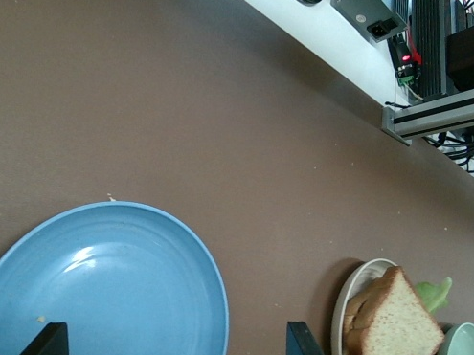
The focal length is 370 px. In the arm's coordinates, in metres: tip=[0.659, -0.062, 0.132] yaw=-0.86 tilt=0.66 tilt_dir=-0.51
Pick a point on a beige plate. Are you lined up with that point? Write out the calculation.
Beige plate: pixel (351, 286)
Where the gripper would land if lowered vertically: (81, 293)
Error right in the image ~ 0.322 m
Error up in the image ~ -0.024 m
Image right, in the arm's axes = (cos(yaw), sin(yaw)) = (cos(-0.86), sin(-0.86)) = (0.652, -0.758)
Image up, in the arm's axes = (-sin(yaw), cos(yaw)) = (0.758, 0.652)
Move = error right * image right + error up * image up = 0.322 * (0.652, -0.758) + (-0.024) * (0.758, 0.652) = (0.192, -0.260) m
New position = tip + move = (0.659, -0.062) + (0.192, -0.260) = (0.851, -0.322) m
Length of the move = sqrt(0.192**2 + (-0.260)**2) = 0.323 m
Lined up (within 0.02 m)? 0.323 >= 0.02, so no
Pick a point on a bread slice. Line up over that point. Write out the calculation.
Bread slice: pixel (397, 337)
Where the gripper would land if lowered vertically: (81, 293)
Error right in the image ~ 0.366 m
Error up in the image ~ -0.085 m
Image right, in the arm's axes = (cos(yaw), sin(yaw)) = (cos(-0.86), sin(-0.86)) = (0.652, -0.758)
Image up, in the arm's axes = (-sin(yaw), cos(yaw)) = (0.758, 0.652)
Move = error right * image right + error up * image up = 0.366 * (0.652, -0.758) + (-0.085) * (0.758, 0.652) = (0.174, -0.333) m
New position = tip + move = (0.659, -0.062) + (0.174, -0.333) = (0.833, -0.395) m
Length of the move = sqrt(0.174**2 + (-0.333)**2) = 0.376 m
Lined up before moving (within 0.02 m)? 0.376 >= 0.02, so no
